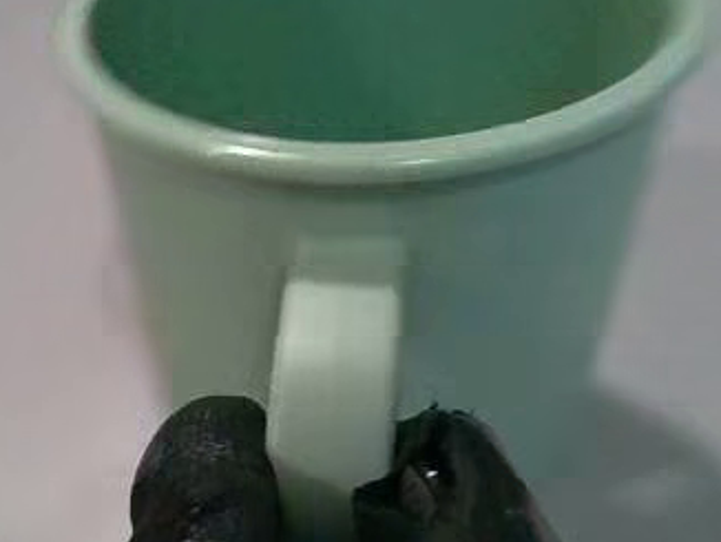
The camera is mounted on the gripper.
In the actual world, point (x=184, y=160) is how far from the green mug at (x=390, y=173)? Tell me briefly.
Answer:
Around 2.3 cm.
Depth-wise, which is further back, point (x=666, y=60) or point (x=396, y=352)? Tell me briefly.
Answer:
point (x=666, y=60)
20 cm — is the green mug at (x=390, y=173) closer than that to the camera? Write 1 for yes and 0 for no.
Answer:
1
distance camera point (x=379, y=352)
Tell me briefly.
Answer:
That's 8.5 cm.
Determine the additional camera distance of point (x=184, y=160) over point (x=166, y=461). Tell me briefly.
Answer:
Just about 2.1 cm.
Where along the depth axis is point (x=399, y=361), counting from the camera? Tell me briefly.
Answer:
Looks like 8.7 cm.
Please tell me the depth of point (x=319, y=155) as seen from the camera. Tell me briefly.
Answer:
Estimated at 9.3 cm.
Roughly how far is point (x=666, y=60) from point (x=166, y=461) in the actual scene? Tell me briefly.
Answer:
About 7.3 cm apart.
